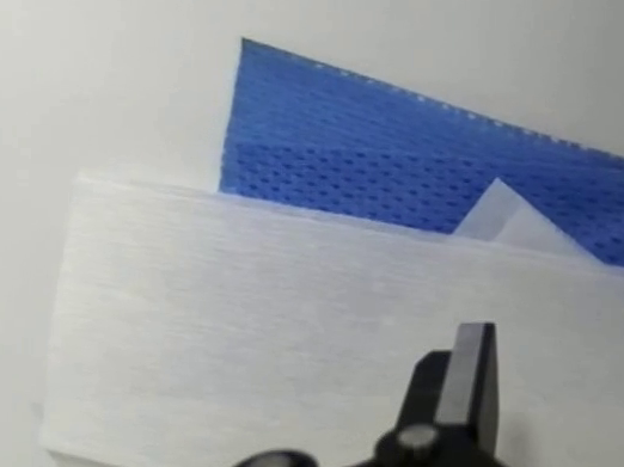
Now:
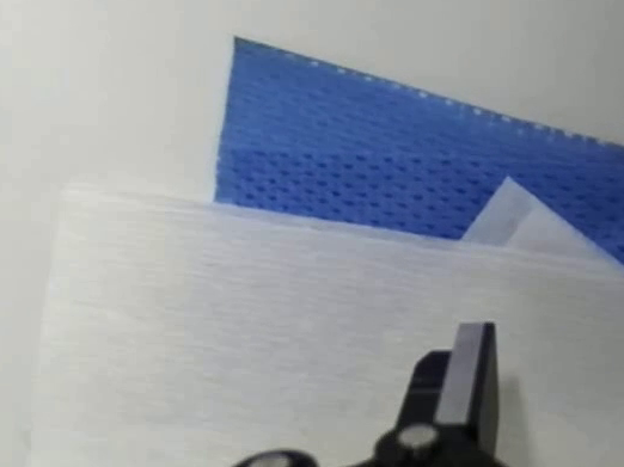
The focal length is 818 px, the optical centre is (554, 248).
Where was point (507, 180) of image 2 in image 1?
[496, 180]
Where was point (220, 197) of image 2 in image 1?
[225, 187]
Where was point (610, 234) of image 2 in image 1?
[588, 232]
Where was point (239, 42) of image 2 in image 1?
[246, 43]
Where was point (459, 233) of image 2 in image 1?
[451, 227]
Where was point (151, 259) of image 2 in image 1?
[160, 244]
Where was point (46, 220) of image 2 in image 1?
[52, 204]
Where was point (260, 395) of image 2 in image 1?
[263, 372]
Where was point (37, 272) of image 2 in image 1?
[43, 253]
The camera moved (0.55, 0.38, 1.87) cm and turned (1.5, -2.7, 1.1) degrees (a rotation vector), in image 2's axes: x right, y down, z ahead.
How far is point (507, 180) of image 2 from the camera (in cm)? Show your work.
Match in image 1: (496, 180)
Lens distortion: small
Without the rotation = (496, 180) rotated by (-1.5, 2.7, -1.1) degrees = (534, 202)
Shift in x = 534 − 507 = 27 px
Pixels from centre = 534 − 554 = -20 px
Depth = (focal length × move right − pixels from centre × move ahead) ÷ shift = (818 × 0.55 − (-20) × 1.87) ÷ 27 = (449.9 − (-37.4)) ÷ 27 = 487.3 ÷ 27 = 18.0 cm
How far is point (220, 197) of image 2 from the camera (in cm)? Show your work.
Match in image 1: (225, 187)
Lens distortion: small
Without the rotation = (225, 187) rotated by (-1.5, 2.7, -1.1) degrees = (269, 215)
Shift in x = 269 − 220 = 49 px
Pixels from centre = 269 − 554 = -285 px
Depth = (focal length × move right − pixels from centre × move ahead) ÷ shift = (818 × 0.55 − (-285) × 1.87) ÷ 49 = (449.9 − (-532.95)) ÷ 49 = 982.85 ÷ 49 = 20.1 cm
